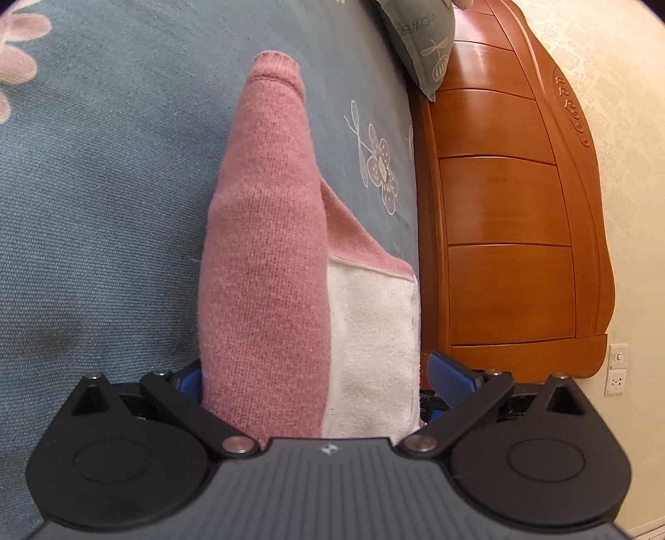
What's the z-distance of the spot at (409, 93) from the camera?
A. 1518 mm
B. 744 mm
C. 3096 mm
B
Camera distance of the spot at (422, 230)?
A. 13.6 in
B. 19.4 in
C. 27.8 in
C
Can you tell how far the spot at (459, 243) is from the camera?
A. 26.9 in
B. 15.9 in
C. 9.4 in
A
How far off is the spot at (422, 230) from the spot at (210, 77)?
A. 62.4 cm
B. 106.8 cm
A
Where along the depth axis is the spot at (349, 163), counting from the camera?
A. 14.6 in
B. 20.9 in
A
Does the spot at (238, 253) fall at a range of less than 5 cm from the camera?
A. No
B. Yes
A
